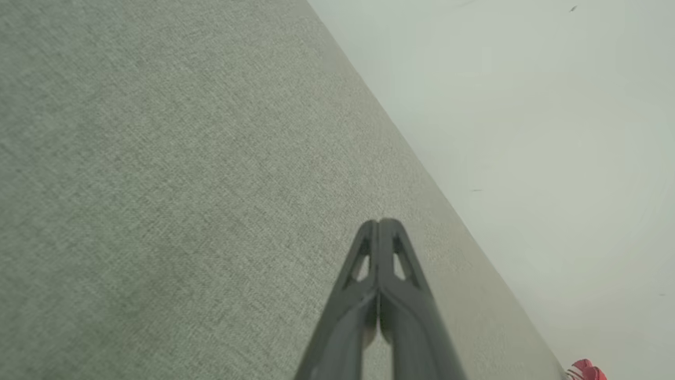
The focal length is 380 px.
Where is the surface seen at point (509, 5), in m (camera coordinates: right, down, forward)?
(0.240, -0.256, 0.523)

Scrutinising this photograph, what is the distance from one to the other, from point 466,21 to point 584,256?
0.483 meters

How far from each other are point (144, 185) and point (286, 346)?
98 millimetres

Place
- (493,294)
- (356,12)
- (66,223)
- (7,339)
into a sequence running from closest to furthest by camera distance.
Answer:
(7,339)
(66,223)
(493,294)
(356,12)

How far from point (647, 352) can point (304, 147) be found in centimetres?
94.4

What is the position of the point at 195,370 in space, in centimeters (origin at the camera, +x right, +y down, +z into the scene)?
(-5.6, 7.2, 15.2)

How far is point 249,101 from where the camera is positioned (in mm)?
255

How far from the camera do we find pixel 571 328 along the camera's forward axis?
0.760 metres

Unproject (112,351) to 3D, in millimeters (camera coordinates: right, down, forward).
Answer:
(-79, 57, 136)

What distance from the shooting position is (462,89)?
0.589 meters

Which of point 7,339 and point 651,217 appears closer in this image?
point 7,339

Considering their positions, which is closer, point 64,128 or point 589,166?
point 64,128

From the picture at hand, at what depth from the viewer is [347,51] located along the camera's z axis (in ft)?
1.961

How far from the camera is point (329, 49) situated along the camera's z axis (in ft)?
1.417

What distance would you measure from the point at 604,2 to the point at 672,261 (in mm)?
494

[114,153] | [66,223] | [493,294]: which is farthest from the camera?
[493,294]

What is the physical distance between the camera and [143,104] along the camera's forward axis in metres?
0.192

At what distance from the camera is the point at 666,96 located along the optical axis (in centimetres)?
52.2

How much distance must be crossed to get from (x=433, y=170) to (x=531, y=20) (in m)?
0.267

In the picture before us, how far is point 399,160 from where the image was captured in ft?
1.378

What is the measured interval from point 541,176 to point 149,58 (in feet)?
2.004

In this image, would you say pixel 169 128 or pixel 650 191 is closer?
pixel 169 128

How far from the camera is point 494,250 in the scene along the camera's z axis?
71.1cm
